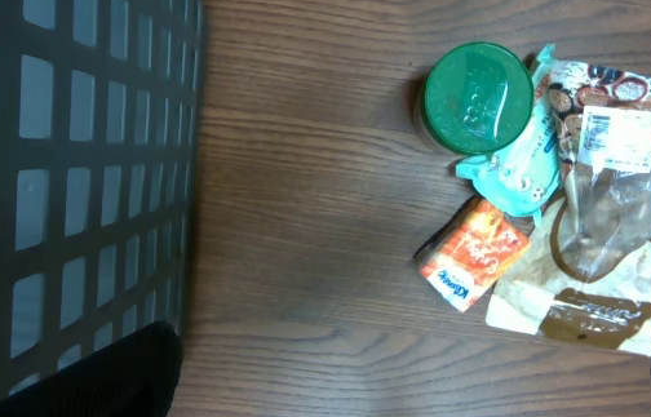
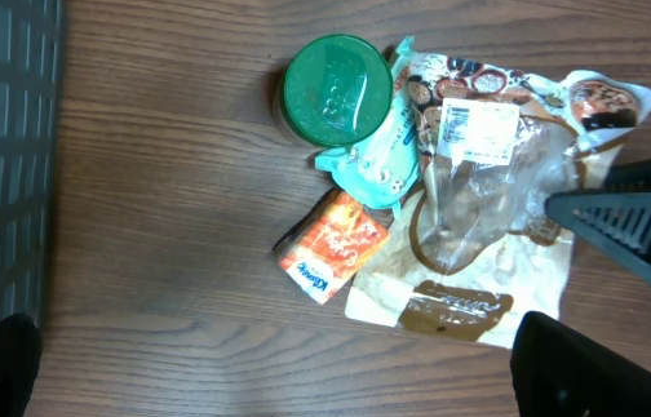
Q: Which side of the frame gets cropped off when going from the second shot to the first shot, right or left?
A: right
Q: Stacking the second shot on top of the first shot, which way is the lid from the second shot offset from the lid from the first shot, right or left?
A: left
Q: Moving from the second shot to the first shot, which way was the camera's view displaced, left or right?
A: left
